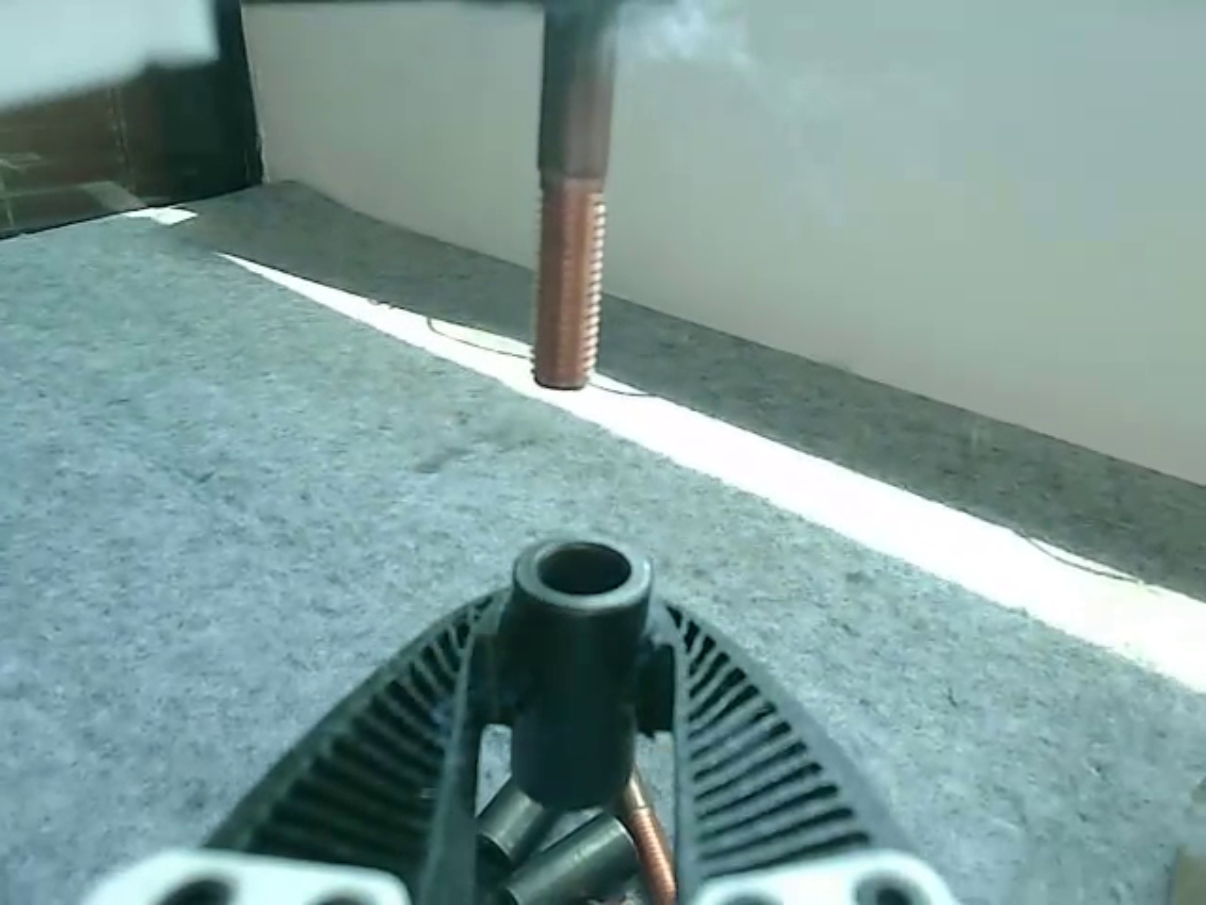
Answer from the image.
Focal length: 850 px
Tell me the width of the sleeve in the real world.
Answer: 19mm
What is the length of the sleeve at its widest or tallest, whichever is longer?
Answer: 39mm
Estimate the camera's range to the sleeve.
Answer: 110mm
